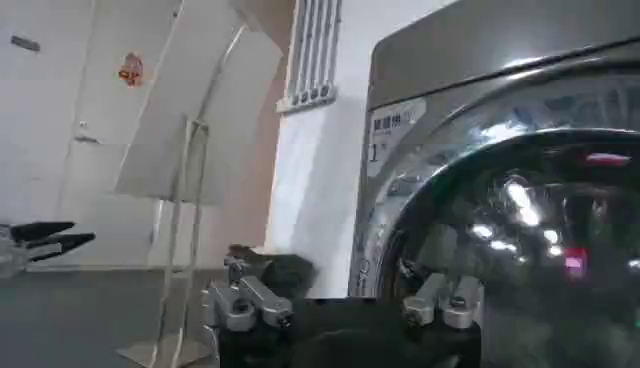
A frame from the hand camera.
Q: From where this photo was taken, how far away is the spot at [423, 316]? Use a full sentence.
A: The spot at [423, 316] appears at a camera distance of 39.8 centimeters.
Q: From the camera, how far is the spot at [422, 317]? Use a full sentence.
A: In camera coordinates, the spot at [422, 317] has a depth of 39.8 centimeters.
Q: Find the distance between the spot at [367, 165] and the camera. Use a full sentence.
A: Seen from the camera, the spot at [367, 165] lies at a depth of 63.2 centimeters.
